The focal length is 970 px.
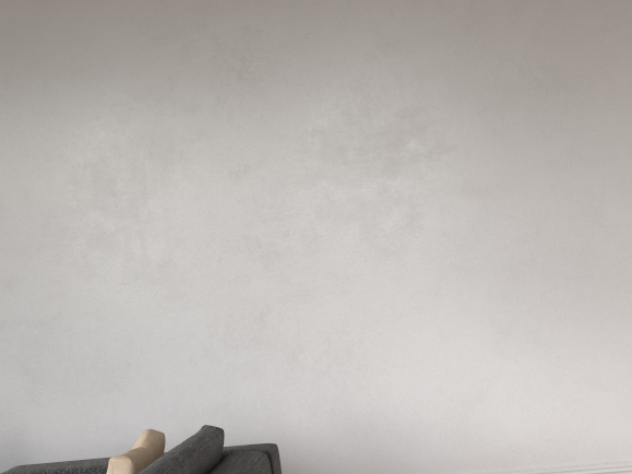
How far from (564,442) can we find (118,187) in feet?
8.91

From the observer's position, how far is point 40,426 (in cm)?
528

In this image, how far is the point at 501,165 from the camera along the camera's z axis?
5.04 meters

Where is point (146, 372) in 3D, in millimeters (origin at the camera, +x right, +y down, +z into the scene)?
(-923, 741, 5219)

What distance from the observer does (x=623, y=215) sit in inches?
195

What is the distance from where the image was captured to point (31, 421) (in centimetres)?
529

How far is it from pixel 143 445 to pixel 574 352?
7.92ft

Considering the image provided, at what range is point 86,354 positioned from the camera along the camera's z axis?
5.26 m

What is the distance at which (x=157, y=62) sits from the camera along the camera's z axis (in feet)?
17.3

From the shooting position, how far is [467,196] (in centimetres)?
505

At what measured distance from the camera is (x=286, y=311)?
16.9 ft

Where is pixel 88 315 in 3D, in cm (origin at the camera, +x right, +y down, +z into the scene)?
(-125, 43, 527)

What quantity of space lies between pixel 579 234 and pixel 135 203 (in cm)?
234

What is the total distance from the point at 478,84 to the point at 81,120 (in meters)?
2.14

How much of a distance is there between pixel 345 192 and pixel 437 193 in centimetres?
48

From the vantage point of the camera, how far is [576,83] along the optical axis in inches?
197

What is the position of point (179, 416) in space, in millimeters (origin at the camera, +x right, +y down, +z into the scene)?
(-740, 974, 5190)

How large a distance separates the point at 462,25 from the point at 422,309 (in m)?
1.48
